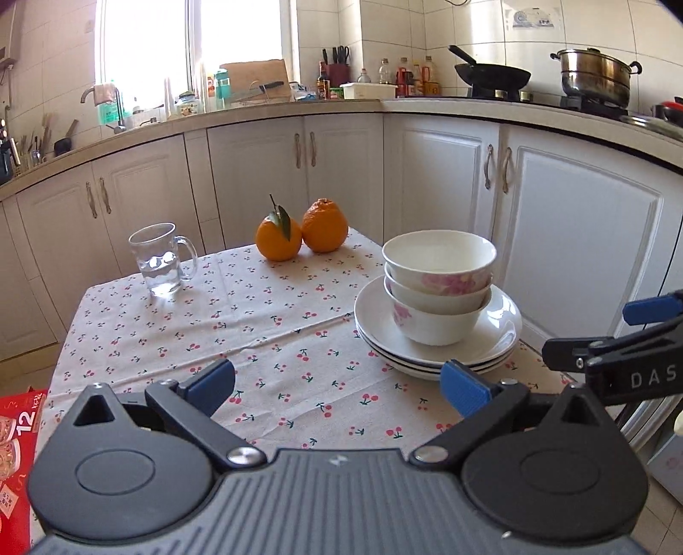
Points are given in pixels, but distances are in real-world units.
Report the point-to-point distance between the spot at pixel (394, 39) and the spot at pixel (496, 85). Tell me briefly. roughly 2.5 ft
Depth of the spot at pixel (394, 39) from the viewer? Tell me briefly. Approximately 4.3 ft.
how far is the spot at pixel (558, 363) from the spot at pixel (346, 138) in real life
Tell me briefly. Around 4.2 ft.
